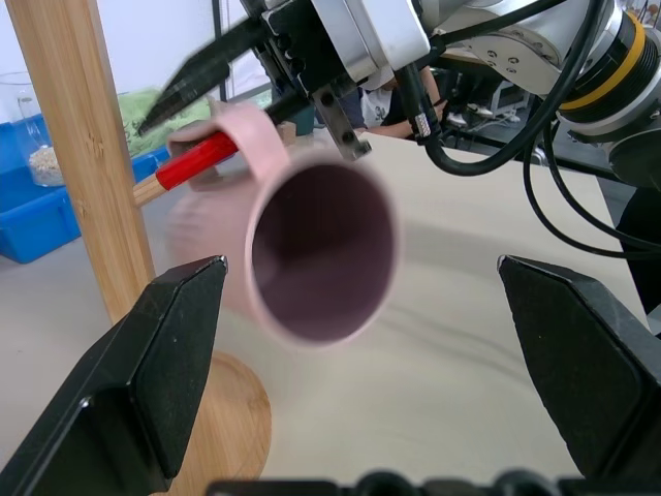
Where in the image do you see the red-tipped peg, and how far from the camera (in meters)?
(195,161), 0.168 meters

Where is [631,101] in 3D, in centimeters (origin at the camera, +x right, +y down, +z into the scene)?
(17.8, -8.7, 23.7)

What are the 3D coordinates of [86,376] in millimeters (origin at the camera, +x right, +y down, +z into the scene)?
(-36, 19, 59)

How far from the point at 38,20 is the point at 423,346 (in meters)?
0.31

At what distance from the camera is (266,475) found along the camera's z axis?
25.2 cm

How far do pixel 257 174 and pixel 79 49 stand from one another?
3.01 inches

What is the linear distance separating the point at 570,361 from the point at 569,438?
1.4cm

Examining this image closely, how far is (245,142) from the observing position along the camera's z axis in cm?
15.7

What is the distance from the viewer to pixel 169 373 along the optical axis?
6.8cm

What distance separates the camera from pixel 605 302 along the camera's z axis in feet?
0.23

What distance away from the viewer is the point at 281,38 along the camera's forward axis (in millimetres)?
160

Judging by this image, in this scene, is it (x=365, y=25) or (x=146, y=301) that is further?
(x=365, y=25)

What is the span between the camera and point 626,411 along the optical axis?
6.0 cm

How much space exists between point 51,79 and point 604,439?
19.2 cm

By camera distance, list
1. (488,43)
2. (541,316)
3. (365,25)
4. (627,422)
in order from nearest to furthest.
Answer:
(627,422), (541,316), (365,25), (488,43)

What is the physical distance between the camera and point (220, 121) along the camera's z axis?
0.16 metres

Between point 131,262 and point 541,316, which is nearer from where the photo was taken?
point 541,316

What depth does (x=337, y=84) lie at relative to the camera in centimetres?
17.3
